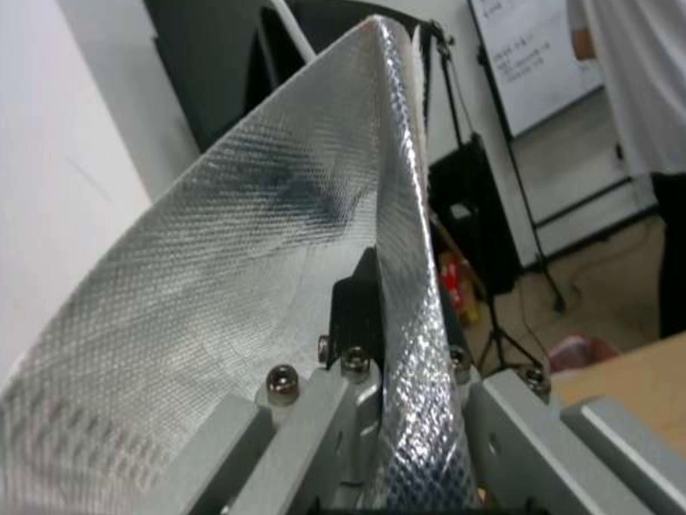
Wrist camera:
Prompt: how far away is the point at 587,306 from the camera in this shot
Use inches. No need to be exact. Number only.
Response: 78

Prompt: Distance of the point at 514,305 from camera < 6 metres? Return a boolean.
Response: True

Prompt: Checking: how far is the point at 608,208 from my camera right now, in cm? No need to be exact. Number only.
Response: 231

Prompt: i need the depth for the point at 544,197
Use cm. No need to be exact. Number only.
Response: 243

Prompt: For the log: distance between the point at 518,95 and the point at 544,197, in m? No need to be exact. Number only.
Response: 0.70

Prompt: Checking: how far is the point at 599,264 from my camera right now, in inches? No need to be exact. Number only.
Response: 87

